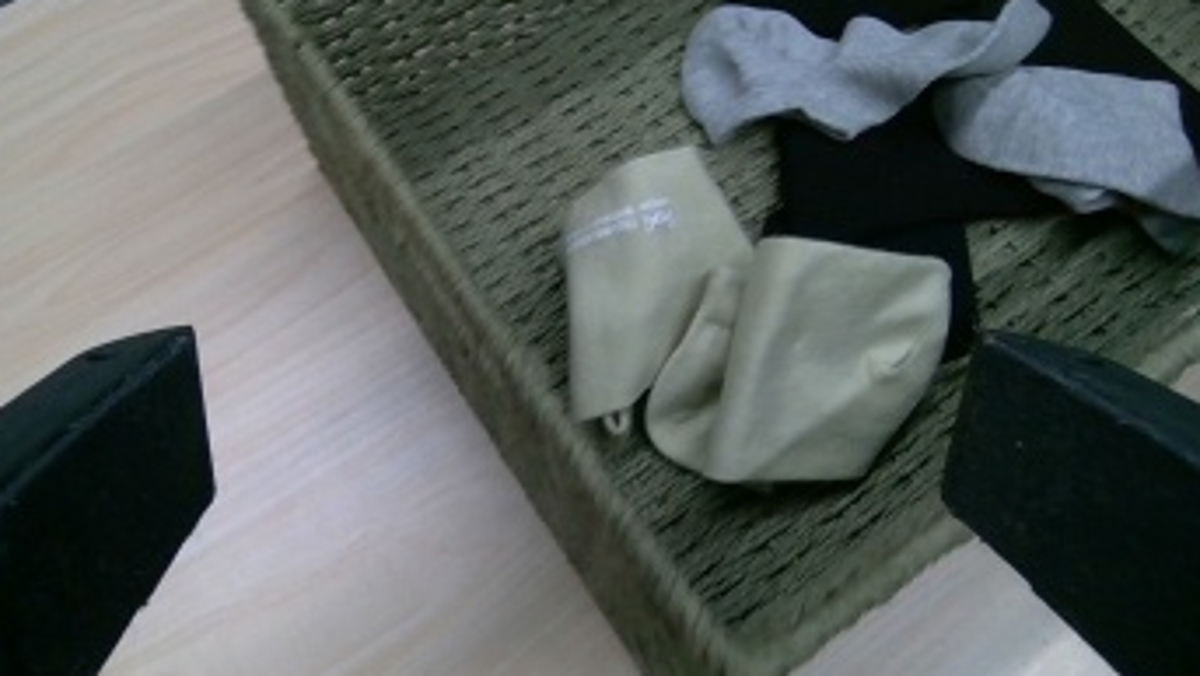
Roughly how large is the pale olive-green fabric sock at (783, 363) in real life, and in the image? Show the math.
Actual size ≈ 8.6 cm
Endpoints: (676, 347), (928, 385)
Size in the image = sqrt((928 - 676)^2 + (385 - 347)^2) = 255 px
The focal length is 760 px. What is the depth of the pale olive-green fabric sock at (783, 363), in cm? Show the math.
Depth = focal length * actual size / size in the image = 760 * 8.6 / 255 = 25.6 cm
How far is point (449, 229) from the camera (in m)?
0.312
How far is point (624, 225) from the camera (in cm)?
25.2
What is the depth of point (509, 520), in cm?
27.0
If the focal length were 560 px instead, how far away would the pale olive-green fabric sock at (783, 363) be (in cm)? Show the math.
Depth = focal length * actual size / size in the image = 560 * 8.6 / 255 = 18.9 cm
